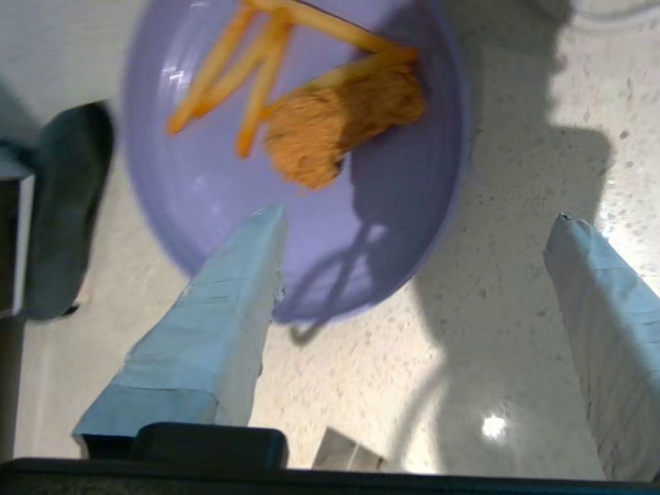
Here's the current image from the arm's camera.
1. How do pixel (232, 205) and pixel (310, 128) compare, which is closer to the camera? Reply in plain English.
Pixel (310, 128) is nearer the lens.
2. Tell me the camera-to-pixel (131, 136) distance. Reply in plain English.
Somewhere near 0.29 m.
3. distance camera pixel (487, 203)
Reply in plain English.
I'd say 0.23 m.
